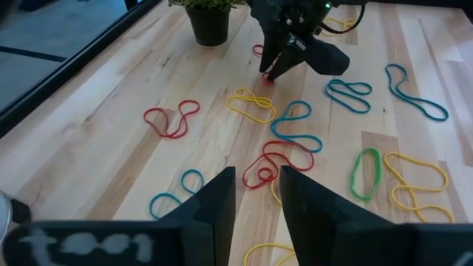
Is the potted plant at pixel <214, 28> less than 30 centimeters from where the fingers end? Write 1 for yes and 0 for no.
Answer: 0
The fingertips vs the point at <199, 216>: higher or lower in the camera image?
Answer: higher
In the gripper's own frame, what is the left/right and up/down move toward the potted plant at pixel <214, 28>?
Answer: 5.5 centimeters to the left, 9.1 centimeters up
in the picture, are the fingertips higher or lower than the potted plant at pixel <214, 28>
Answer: lower
